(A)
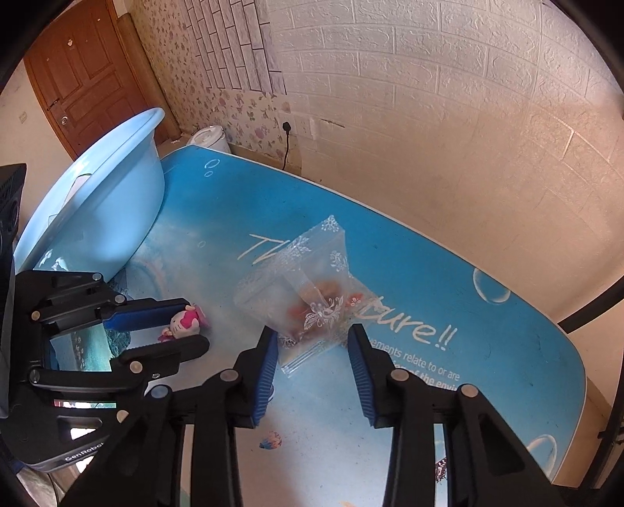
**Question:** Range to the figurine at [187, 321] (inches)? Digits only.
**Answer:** 4.9

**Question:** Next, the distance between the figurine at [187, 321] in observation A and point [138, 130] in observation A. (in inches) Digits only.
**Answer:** 6.0

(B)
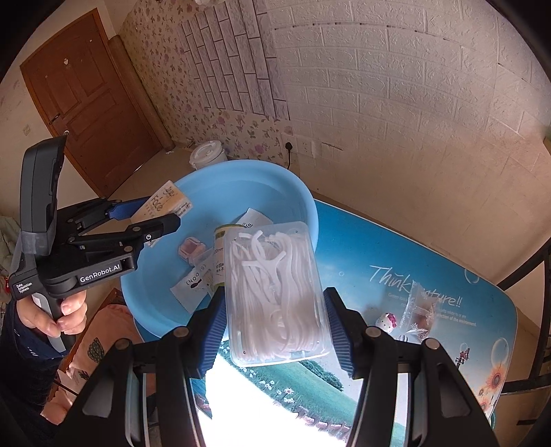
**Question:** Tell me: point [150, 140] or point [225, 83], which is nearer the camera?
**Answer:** point [225, 83]

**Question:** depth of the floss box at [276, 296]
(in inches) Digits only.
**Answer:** 4.4

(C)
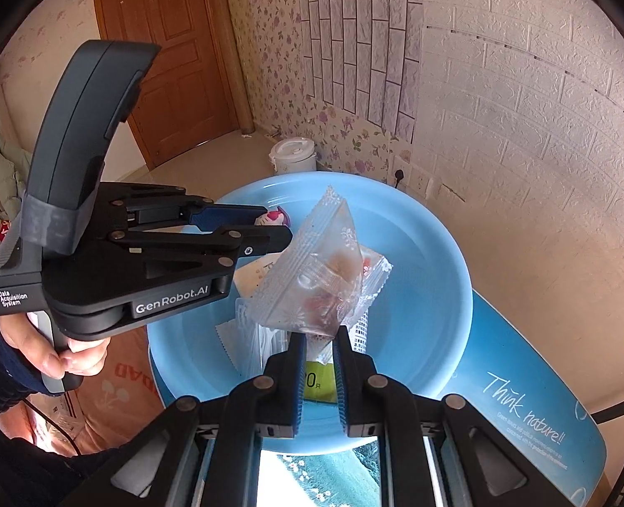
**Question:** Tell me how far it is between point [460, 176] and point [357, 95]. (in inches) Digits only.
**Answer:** 19.7

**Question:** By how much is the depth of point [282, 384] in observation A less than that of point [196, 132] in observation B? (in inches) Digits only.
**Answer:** 51.7

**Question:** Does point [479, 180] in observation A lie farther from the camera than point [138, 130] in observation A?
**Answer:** yes

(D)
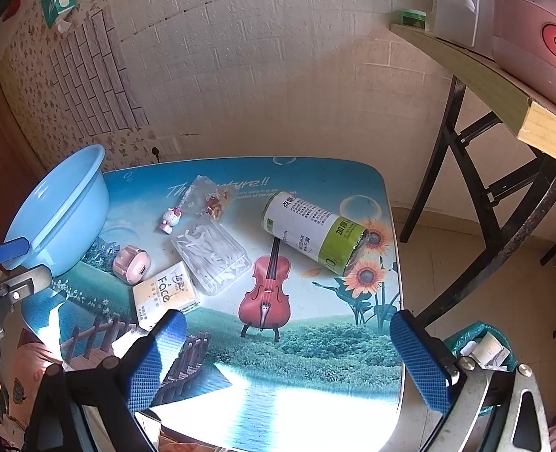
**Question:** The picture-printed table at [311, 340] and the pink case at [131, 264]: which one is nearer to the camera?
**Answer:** picture-printed table

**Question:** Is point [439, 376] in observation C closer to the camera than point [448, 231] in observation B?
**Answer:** yes

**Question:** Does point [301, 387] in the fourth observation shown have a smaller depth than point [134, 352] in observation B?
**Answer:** no

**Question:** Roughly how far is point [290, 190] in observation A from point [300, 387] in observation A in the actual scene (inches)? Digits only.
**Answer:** 6.3

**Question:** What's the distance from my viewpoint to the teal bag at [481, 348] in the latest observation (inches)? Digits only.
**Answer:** 14.7

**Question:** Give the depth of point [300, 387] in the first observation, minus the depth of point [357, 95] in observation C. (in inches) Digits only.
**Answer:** -28.1

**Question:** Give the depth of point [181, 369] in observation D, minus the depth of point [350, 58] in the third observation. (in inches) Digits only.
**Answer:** -21.9

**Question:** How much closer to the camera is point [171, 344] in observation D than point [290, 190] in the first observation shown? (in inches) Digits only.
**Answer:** 4.6

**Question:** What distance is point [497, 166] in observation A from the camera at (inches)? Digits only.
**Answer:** 14.4

